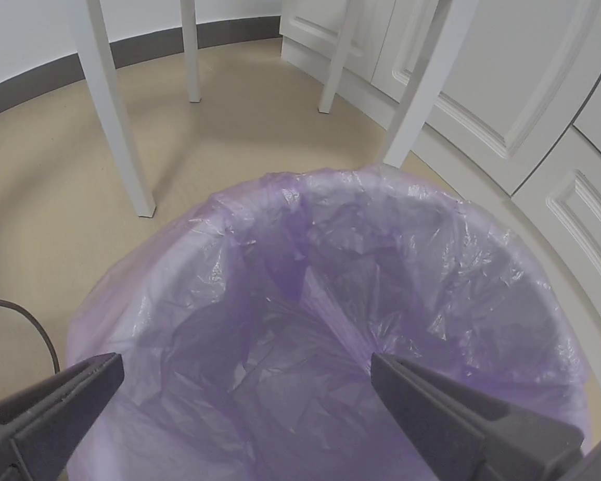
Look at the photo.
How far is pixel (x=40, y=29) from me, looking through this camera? Around 39.1 centimeters.
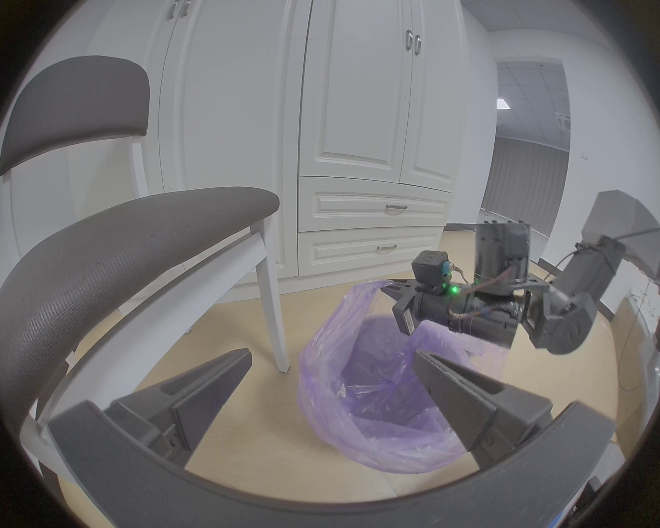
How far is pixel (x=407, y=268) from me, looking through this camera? Around 91.7 centimeters.
